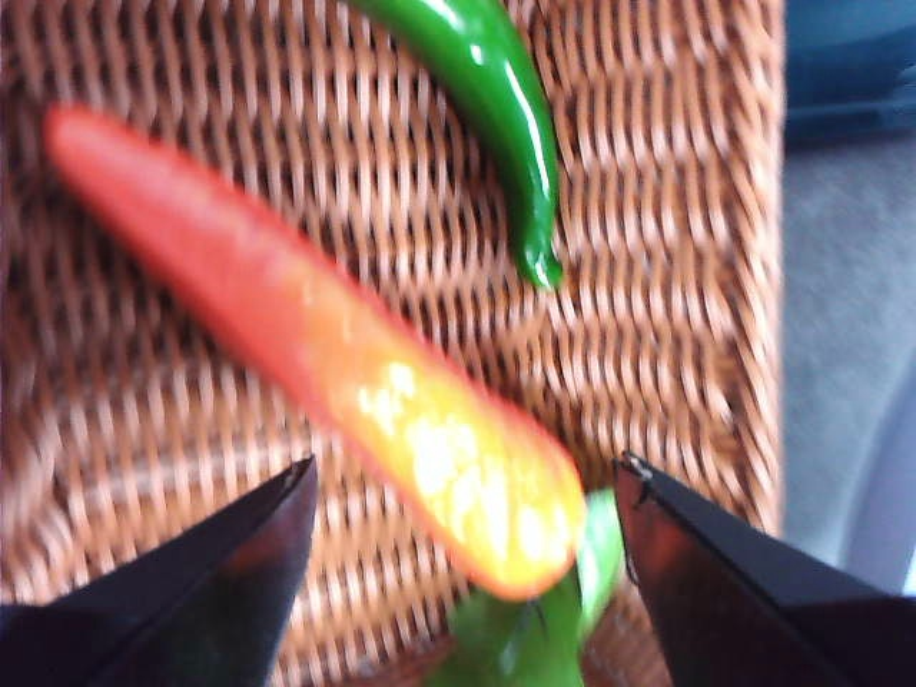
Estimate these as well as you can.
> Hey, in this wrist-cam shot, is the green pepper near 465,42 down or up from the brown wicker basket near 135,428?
up
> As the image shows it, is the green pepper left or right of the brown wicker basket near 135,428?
right
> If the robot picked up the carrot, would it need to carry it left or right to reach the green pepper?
right
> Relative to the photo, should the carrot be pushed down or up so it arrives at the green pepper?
up
